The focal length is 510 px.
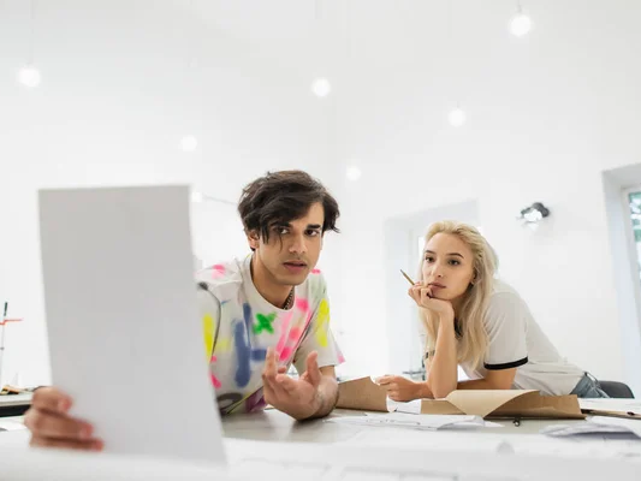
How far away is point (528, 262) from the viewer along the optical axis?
385 centimetres

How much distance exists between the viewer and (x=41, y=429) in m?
0.48

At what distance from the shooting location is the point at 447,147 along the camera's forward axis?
178 inches

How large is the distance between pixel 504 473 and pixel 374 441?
266 mm

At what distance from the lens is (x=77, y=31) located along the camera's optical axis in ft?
12.4

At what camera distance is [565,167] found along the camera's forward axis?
3.72 m

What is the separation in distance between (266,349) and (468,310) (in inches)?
31.2

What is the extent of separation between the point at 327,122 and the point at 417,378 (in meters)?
2.93

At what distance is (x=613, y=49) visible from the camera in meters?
3.56

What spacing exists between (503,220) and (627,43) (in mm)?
1490

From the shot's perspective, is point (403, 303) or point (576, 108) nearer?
point (576, 108)

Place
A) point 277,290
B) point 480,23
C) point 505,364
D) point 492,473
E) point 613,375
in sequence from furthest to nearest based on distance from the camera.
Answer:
point 480,23 → point 613,375 → point 505,364 → point 277,290 → point 492,473

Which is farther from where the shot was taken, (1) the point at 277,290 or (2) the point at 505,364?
(2) the point at 505,364

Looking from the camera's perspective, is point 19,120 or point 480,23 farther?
point 480,23

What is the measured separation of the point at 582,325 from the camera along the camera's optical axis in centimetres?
348

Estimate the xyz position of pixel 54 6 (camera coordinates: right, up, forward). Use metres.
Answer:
(-1.91, 1.68, 3.69)

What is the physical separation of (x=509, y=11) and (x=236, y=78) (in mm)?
2536

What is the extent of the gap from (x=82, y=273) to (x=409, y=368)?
15.5ft

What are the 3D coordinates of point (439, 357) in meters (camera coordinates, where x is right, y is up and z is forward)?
(0.37, -0.36, 1.55)

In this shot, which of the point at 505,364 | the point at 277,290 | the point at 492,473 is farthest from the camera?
the point at 505,364

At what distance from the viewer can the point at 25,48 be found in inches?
136

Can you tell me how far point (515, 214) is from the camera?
3.97 metres

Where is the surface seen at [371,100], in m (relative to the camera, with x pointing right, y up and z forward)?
(0.54, 1.50, 5.42)
